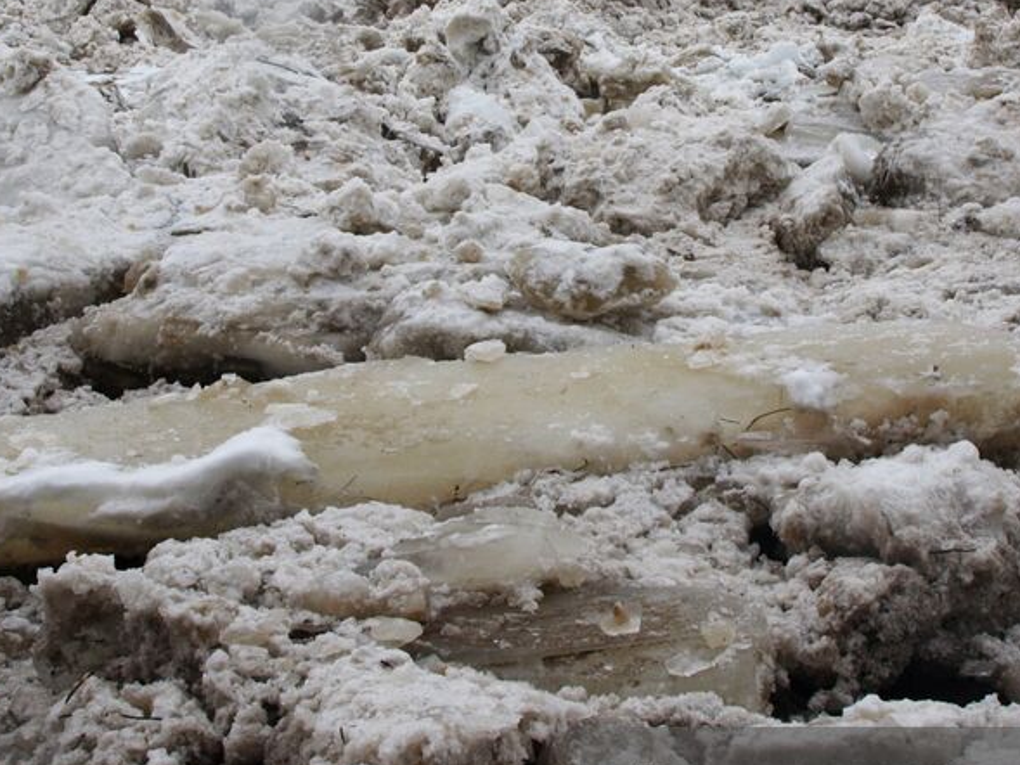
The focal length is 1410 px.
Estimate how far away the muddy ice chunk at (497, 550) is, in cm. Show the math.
Endpoints: (400, 556), (590, 541)
Real size ≈ 31.7 cm
Size in the image = √((590 - 400)² + (556 - 541)²) = 191 px
Depth = focal length × real size / size in the image = 1410 × 31.7 / 191 = 234.0 cm
